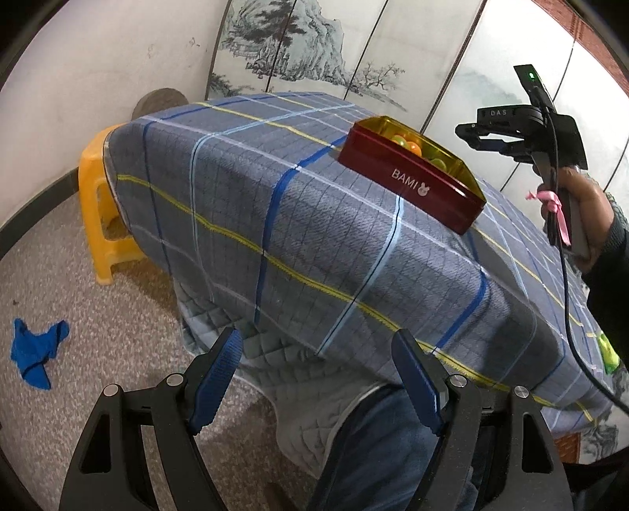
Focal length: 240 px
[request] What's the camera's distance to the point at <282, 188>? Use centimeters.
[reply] Somewhere near 20.2 cm.
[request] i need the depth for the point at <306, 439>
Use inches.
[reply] The depth is 12.2 in.
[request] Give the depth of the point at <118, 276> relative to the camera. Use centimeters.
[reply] Looks like 67.7 cm.
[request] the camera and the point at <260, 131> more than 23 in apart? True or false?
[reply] False.
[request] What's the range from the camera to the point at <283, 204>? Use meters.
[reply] 0.207 m, roughly.
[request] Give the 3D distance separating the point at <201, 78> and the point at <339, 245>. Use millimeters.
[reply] Best guess: 1863 mm.
